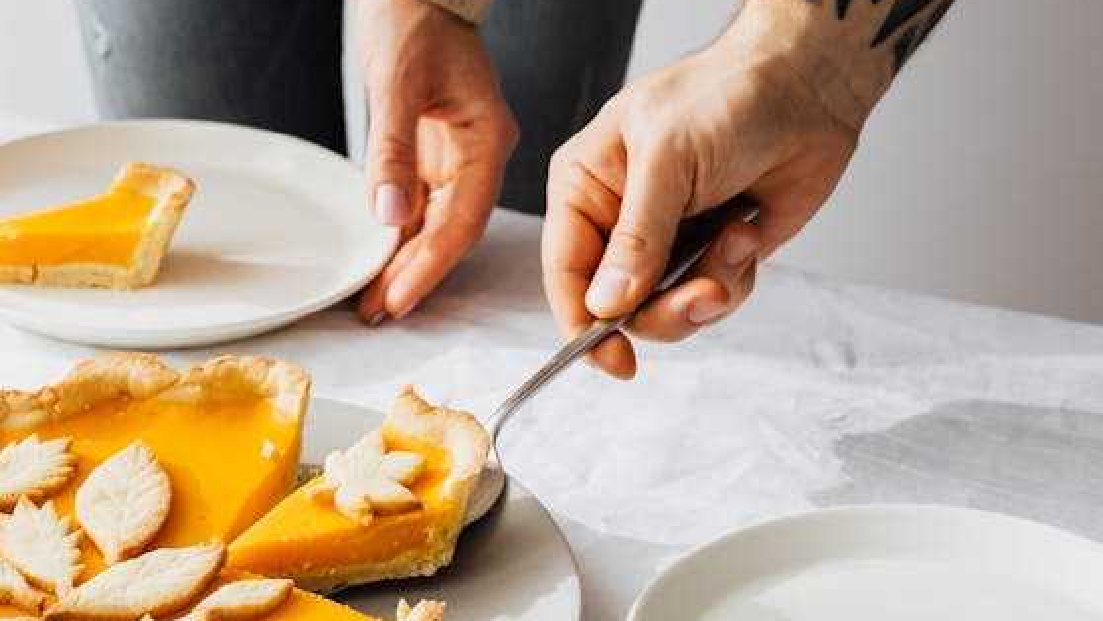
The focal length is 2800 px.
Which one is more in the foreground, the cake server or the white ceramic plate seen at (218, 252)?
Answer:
cake server
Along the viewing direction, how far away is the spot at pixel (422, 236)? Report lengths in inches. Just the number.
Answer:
51.9
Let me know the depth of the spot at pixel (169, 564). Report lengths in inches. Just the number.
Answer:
39.6
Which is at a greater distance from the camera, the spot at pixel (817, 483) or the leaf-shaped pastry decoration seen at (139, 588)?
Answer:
spot at pixel (817, 483)
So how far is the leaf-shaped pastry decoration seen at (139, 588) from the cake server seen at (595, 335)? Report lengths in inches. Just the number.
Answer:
10.4
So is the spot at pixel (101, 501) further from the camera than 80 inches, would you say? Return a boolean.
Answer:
False
